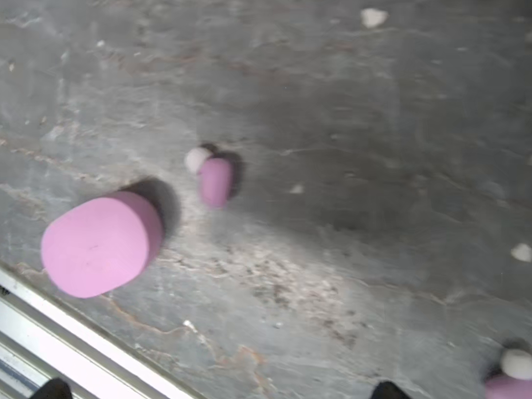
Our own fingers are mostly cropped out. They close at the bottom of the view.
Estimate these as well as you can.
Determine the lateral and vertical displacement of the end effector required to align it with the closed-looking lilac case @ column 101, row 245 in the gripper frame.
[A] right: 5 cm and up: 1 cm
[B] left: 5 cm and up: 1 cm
[B]
